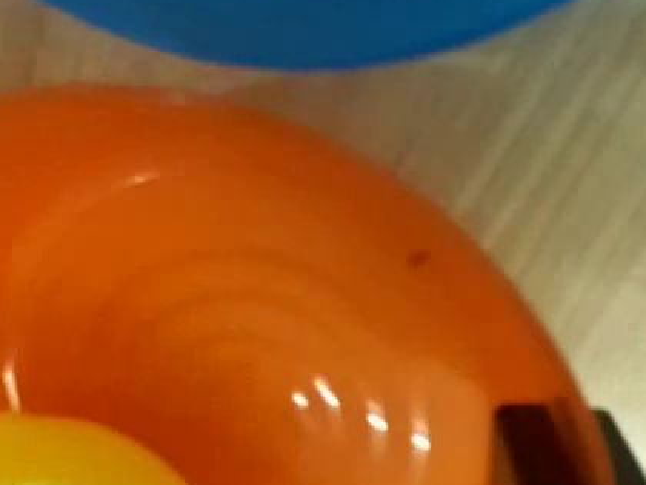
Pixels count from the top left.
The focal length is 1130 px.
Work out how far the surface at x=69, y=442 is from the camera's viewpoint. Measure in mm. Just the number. 179
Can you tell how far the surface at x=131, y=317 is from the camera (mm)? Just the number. 181
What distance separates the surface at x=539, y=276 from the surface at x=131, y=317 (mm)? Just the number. 67
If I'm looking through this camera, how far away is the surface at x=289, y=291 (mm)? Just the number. 177
